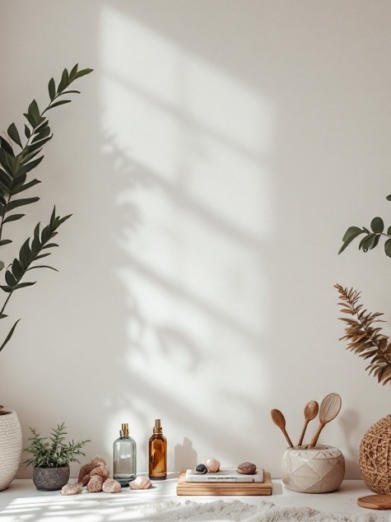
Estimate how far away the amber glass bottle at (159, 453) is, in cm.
265.2
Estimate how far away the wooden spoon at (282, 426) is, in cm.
257.2
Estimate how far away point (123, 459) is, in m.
2.627
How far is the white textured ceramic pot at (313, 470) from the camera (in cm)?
246.5
